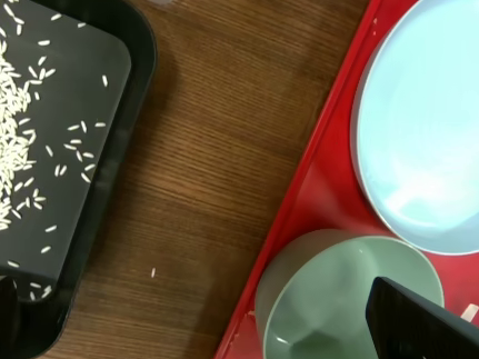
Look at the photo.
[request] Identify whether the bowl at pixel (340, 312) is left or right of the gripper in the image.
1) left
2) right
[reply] 2
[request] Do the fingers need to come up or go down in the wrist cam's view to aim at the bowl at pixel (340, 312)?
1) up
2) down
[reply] 2
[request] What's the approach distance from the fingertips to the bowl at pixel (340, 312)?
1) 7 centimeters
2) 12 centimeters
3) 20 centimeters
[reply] 2
